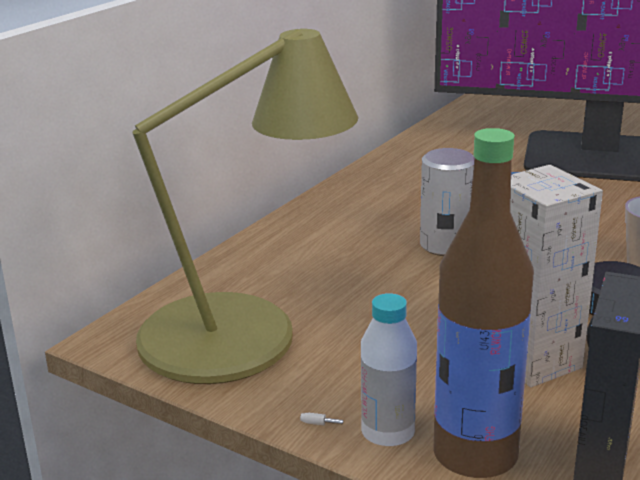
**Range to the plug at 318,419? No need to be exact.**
approximately 91cm

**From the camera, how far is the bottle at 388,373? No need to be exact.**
approximately 85cm

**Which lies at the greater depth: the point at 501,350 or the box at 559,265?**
the box at 559,265

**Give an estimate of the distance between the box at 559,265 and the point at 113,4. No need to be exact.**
approximately 55cm

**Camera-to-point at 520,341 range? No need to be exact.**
approximately 79cm

